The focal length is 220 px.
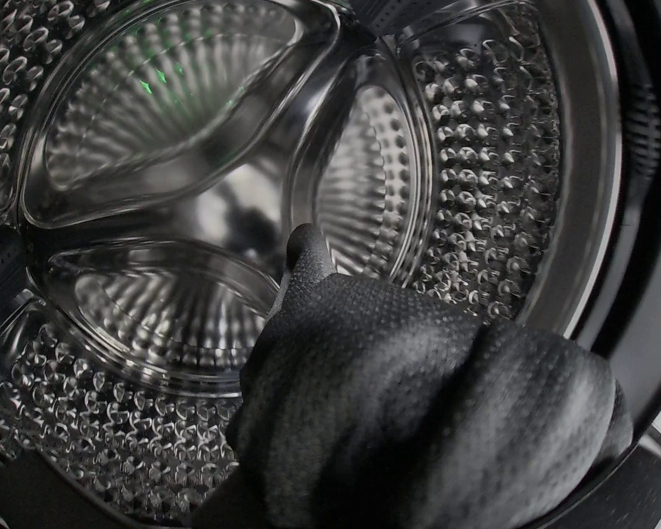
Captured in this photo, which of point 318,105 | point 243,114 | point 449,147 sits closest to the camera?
point 243,114

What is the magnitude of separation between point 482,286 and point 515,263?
5.2 centimetres

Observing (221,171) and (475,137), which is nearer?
(221,171)

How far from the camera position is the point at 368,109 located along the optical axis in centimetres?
22.9

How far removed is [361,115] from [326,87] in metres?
0.060

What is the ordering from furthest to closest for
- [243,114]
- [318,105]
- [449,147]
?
[449,147] → [318,105] → [243,114]

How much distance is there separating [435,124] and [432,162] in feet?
0.170

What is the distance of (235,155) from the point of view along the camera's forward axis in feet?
0.542

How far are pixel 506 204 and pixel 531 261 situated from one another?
0.070 meters

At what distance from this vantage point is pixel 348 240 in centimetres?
26.9

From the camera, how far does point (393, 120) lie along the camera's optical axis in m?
0.252

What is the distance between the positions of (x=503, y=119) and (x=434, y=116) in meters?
0.091

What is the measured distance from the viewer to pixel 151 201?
0.153 m

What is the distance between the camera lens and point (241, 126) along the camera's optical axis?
6.27 inches

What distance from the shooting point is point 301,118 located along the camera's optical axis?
0.181 metres

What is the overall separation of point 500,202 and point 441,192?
8.5 centimetres

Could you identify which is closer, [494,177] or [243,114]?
[243,114]

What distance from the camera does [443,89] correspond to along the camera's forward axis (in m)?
0.202

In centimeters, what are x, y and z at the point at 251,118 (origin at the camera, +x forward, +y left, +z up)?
(16.1, 6.7, 12.5)

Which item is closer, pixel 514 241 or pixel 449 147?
pixel 514 241

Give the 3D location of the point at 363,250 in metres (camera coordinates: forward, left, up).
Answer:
(0.297, -0.046, 0.020)

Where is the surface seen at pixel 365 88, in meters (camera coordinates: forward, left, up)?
(0.214, -0.040, 0.206)

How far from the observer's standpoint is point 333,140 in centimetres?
21.1
